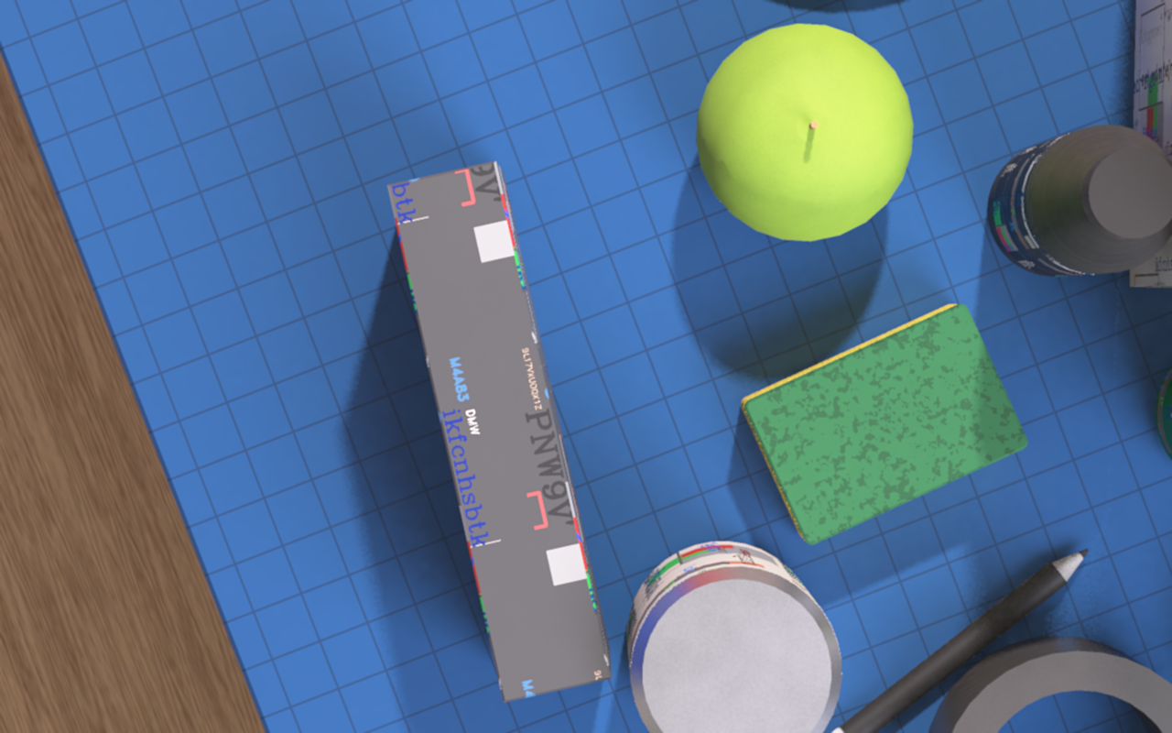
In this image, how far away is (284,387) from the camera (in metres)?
1.047

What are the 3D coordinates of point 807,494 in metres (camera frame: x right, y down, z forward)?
(0.084, 0.048, 1.017)

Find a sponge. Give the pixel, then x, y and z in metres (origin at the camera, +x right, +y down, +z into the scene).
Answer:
[884, 422], at (0.113, 0.021, 1.016)

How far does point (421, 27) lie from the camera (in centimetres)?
104.3

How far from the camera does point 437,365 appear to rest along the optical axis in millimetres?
957

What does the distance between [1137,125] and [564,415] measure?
248 millimetres

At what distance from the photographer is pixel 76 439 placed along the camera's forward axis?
5.983ft

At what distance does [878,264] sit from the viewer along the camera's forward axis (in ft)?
3.429

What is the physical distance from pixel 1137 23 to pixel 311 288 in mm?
335

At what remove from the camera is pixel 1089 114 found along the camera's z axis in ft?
3.424

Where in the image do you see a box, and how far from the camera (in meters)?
[502, 431], 0.957 meters

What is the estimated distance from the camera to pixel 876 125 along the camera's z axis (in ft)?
3.201

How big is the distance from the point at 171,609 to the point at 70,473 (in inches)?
4.52

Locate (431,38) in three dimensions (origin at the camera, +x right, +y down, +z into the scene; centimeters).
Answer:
(-6.0, -12.7, 104.4)

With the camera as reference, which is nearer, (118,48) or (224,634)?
(118,48)

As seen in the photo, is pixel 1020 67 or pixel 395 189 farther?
pixel 1020 67

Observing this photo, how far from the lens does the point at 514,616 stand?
959mm

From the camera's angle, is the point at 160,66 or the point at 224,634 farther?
the point at 224,634

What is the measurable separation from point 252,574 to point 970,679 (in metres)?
0.280
